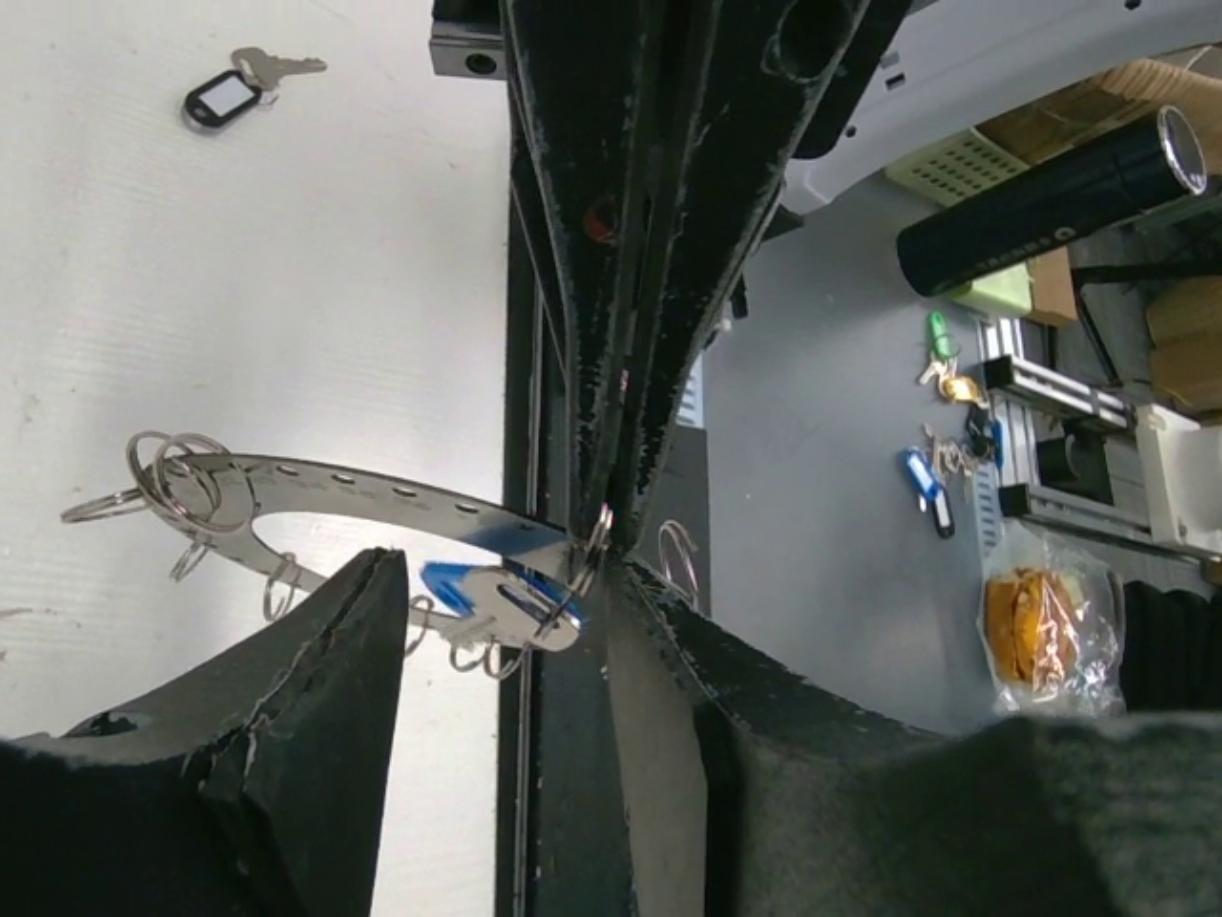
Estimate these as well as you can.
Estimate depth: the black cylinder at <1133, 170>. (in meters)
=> 0.604 meters.
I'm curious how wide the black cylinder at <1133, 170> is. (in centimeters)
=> 6.6 centimeters.
